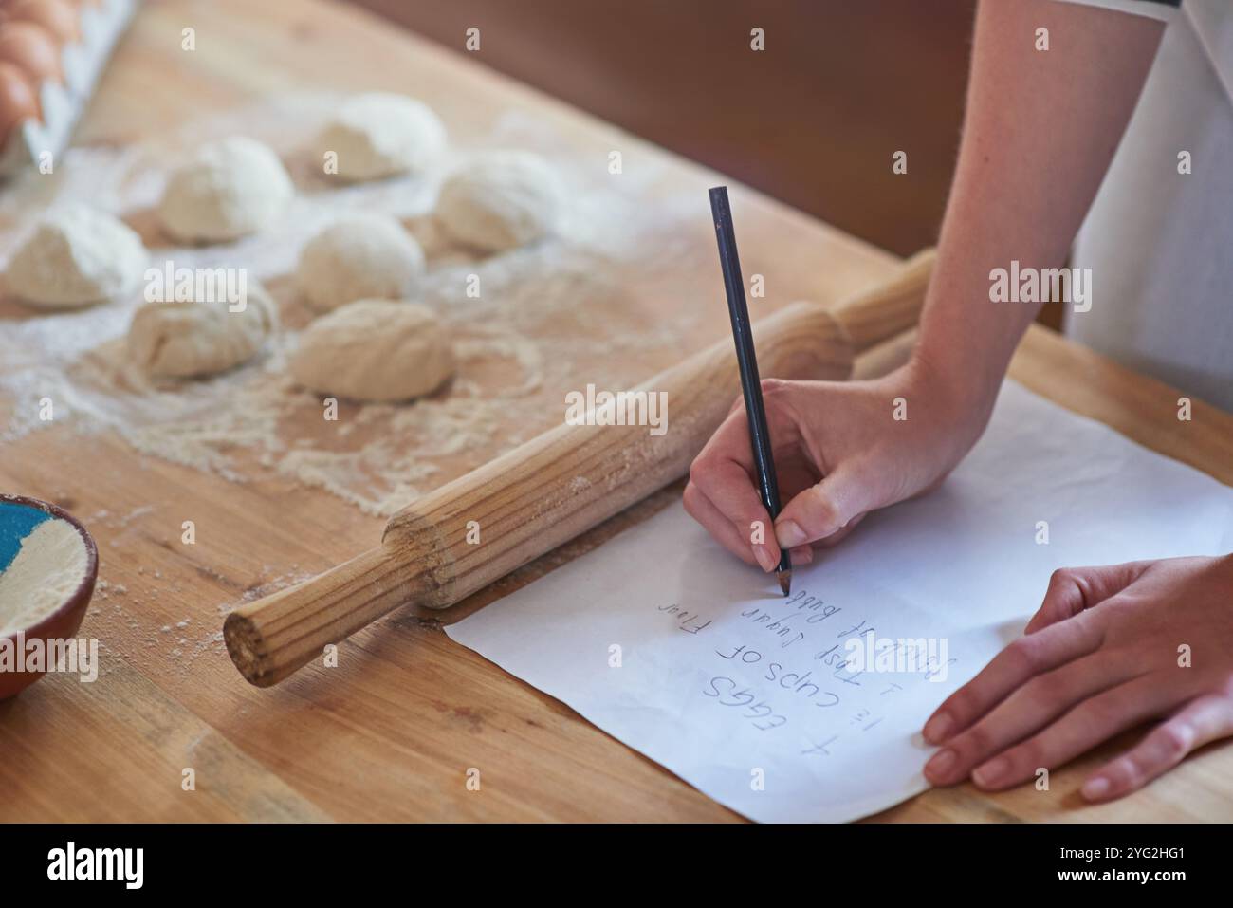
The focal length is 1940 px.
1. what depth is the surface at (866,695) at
28.9 inches
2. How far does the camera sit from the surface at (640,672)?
29.6 inches
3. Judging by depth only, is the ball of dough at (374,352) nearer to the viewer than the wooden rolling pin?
no
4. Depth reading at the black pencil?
30.0 inches
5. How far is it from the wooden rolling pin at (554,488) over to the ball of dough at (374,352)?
6.5 inches
